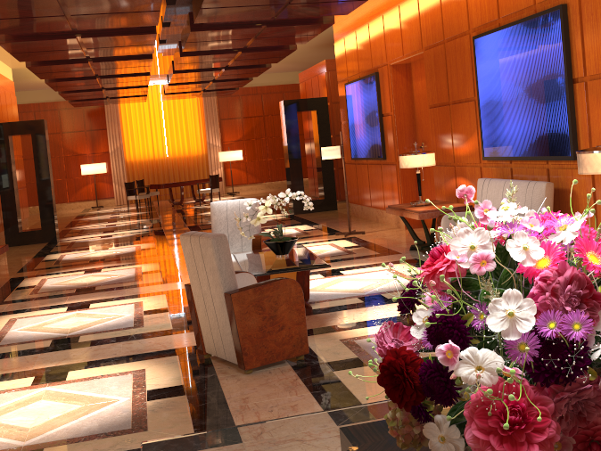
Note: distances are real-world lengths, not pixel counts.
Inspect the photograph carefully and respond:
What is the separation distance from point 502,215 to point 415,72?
36.4 feet

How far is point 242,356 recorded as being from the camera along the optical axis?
5339 mm

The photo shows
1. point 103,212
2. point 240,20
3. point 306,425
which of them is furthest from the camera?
point 103,212

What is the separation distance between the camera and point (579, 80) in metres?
7.15

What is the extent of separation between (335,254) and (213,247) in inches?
214

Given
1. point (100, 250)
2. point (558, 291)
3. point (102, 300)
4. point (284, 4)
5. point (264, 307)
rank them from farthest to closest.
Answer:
point (100, 250) → point (284, 4) → point (102, 300) → point (264, 307) → point (558, 291)

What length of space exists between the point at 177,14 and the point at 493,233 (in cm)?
1398

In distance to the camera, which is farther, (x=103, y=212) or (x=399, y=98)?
(x=103, y=212)

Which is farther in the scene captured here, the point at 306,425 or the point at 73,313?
the point at 73,313

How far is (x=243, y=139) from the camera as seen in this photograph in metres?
28.4

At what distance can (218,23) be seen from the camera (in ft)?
37.4

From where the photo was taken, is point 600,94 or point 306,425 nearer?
point 306,425

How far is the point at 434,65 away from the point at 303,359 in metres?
6.00

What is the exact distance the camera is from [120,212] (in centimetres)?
2348

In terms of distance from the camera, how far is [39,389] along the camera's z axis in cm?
555

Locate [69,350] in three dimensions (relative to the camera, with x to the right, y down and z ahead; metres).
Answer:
(-1.89, 1.02, 6.62)

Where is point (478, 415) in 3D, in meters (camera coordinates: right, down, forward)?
(0.29, 0.31, 1.31)

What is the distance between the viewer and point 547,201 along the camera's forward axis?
24.5ft

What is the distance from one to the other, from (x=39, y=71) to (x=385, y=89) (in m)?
6.46

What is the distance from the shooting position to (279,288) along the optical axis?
5469 millimetres

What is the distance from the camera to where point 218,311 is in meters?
5.51

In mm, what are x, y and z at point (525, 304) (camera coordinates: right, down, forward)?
(364, 127, 1279)

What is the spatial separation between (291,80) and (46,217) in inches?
564
